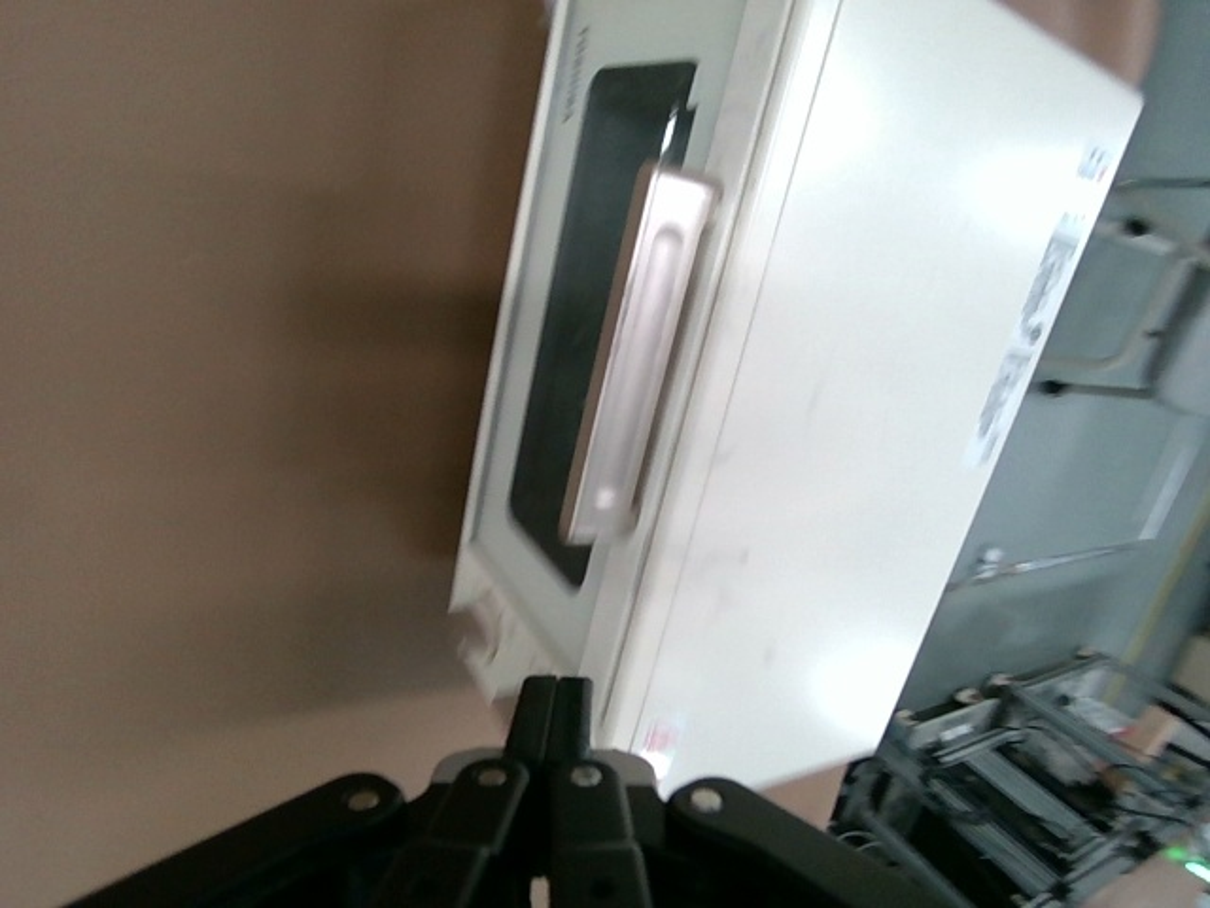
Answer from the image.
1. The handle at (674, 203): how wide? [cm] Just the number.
2.5
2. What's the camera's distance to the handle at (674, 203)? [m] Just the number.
0.236
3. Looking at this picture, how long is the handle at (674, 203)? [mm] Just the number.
133
